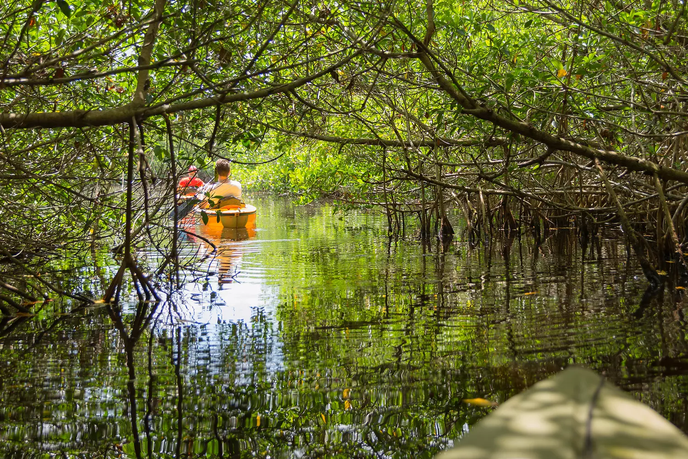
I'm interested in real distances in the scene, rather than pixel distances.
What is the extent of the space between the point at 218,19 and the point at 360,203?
23.7 feet

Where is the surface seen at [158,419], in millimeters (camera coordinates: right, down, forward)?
(-687, 703, 2322)

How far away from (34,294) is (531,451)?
5.00 meters

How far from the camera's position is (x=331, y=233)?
446 inches

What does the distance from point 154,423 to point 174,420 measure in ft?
0.23

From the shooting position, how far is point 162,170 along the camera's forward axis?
240 inches

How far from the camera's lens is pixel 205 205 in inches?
319

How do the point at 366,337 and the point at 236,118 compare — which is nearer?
the point at 366,337

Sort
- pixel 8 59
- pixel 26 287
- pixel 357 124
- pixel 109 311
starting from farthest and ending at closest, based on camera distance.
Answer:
pixel 357 124
pixel 26 287
pixel 109 311
pixel 8 59

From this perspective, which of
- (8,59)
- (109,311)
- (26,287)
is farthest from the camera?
(26,287)

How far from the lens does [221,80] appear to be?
15.1 feet

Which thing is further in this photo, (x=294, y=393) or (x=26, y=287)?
(x=26, y=287)

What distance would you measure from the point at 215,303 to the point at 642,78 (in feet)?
14.2

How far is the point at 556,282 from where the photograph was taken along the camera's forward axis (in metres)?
5.25

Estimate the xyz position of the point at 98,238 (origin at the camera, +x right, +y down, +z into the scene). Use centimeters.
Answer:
(-197, 8, 505)

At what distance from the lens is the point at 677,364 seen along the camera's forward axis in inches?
107

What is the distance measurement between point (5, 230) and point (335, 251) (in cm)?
458

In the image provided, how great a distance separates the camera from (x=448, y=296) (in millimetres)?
4820

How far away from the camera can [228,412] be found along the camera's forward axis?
2.39 metres

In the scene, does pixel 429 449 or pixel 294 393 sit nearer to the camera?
pixel 429 449

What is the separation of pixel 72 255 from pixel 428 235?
550cm

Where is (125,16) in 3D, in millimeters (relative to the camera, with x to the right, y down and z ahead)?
(-1266, -1234, 3641)

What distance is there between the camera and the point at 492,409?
7.62ft
